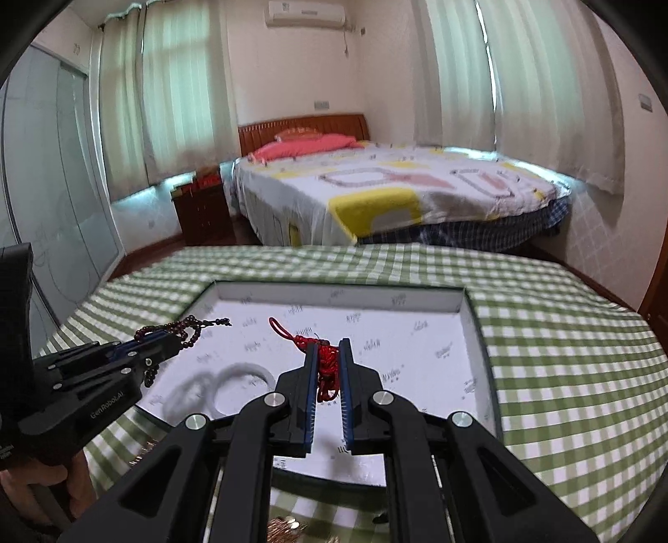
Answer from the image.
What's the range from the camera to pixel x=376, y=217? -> Around 51.5 cm.
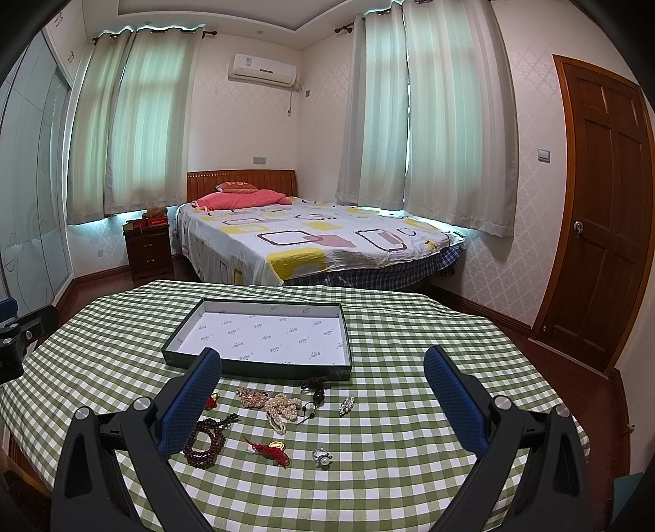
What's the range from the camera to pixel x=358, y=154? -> Around 207.6 cm.
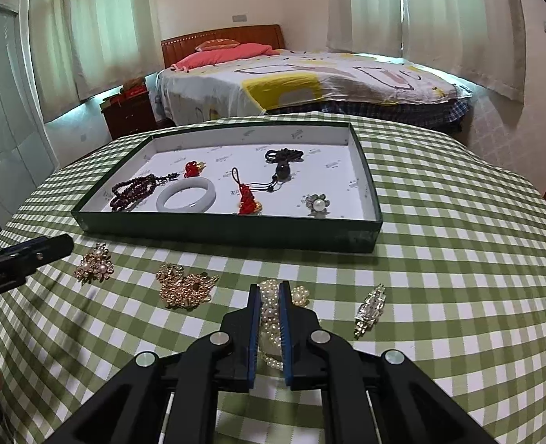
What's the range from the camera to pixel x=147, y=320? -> Around 15.3 cm.
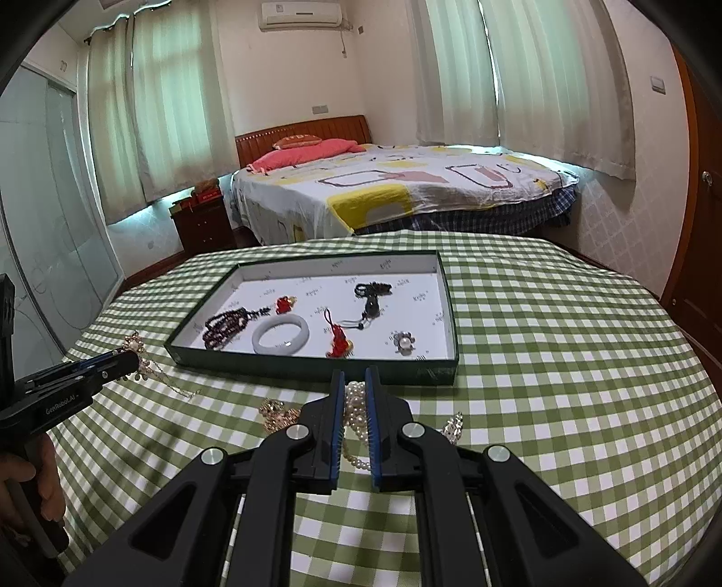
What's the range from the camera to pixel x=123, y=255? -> Around 191.4 cm.
